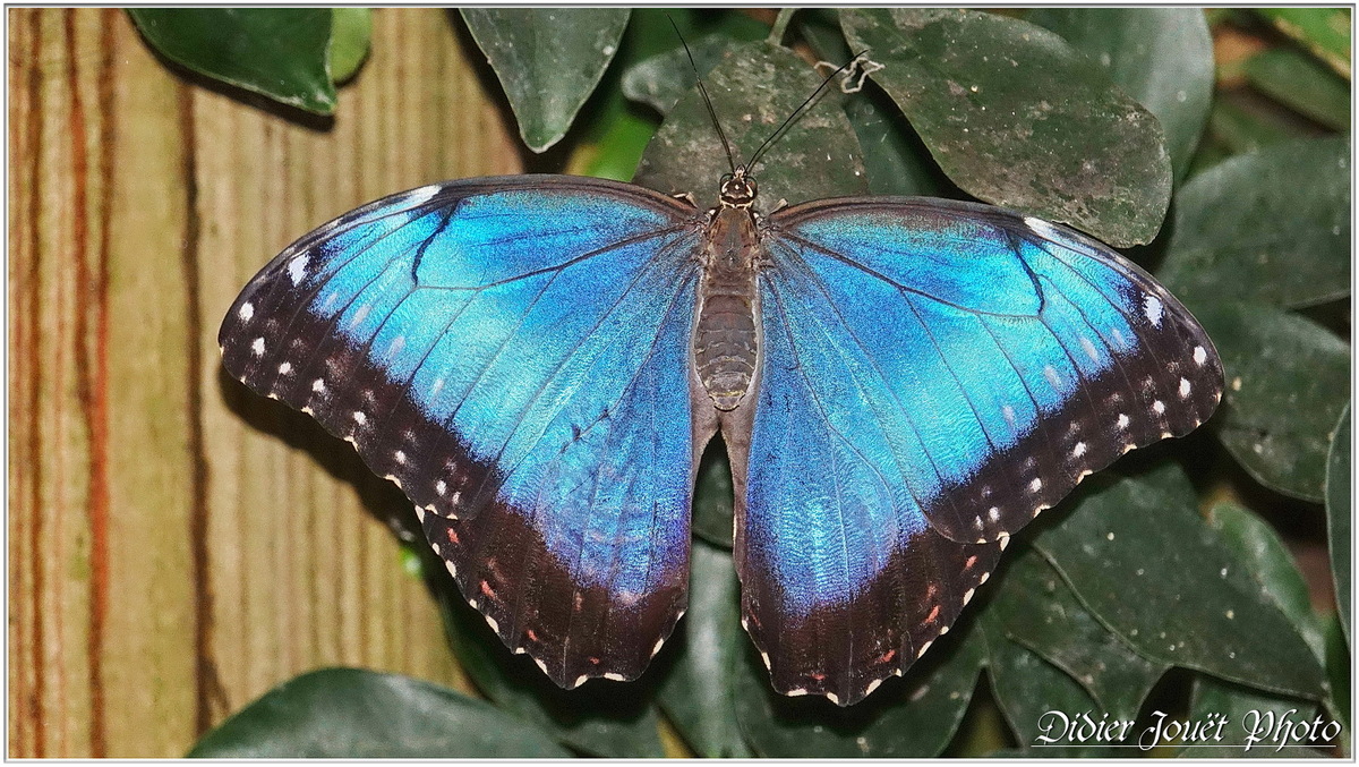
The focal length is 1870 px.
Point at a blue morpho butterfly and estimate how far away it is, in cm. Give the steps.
Location: (743, 344)
Opposite edges: (227, 365), (1198, 419)
Size in the image = sqrt((1198 - 227)^2 + (419 - 365)^2) = 973 px
Actual size ≈ 11.9 cm
Distance = focal length * actual size / size in the image = 1870 * 11.9 / 973 = 22.9 cm
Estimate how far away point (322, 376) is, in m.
0.223
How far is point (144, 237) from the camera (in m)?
0.229
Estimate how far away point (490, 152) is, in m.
0.264
